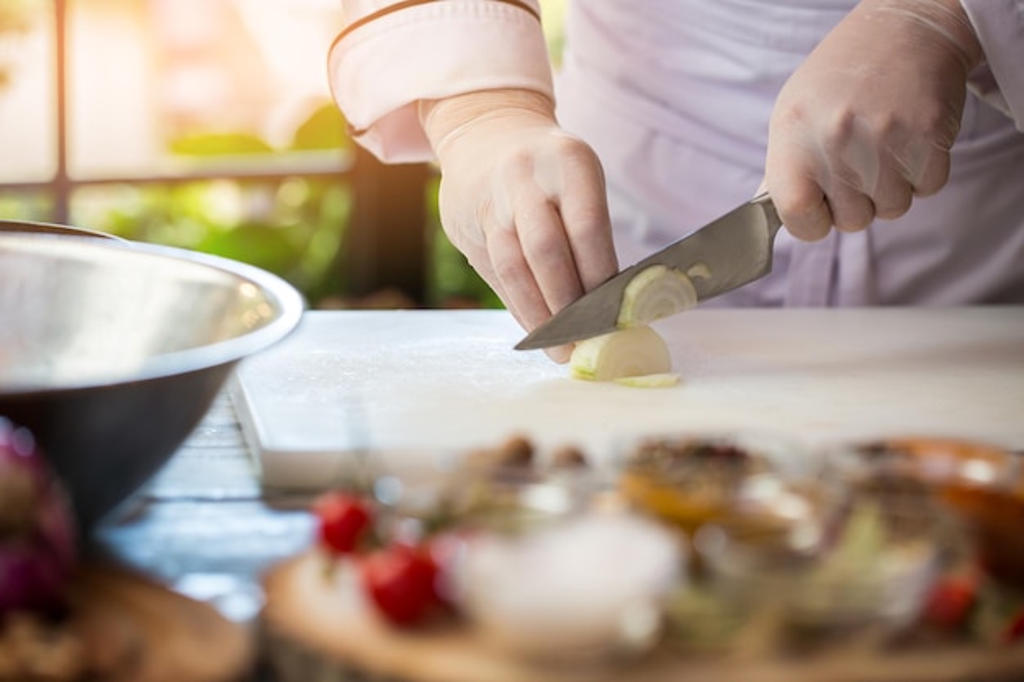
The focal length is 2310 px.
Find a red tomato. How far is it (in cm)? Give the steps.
Position in the image: (401, 583)
Opposite edges: (380, 550), (422, 619)
Size in the image = √((422 - 380)² + (619 - 550)²) = 81 px
True size ≈ 3.4 cm
Distance from the camera = focal length × true size / size in the image = 2310 × 3.4 / 81 = 97.0 cm
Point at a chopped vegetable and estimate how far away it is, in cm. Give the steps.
Position in the image: (622, 355)
Opposite edges: (570, 360), (668, 352)
Size in the image = √((668 - 570)² + (360 - 352)²) = 98 px
True size ≈ 6.1 cm
Distance from the camera = focal length × true size / size in the image = 2310 × 6.1 / 98 = 143.8 cm
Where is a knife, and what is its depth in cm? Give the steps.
Position in the image: (692, 255)
Opposite edges: (516, 347), (781, 223)
Size in the image = √((781 - 516)² + (347 - 223)²) = 293 px
True size ≈ 18.8 cm
Distance from the camera = focal length × true size / size in the image = 2310 × 18.8 / 293 = 148.2 cm
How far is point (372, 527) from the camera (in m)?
1.021
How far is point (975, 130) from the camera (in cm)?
168.3
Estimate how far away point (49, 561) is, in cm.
96.5
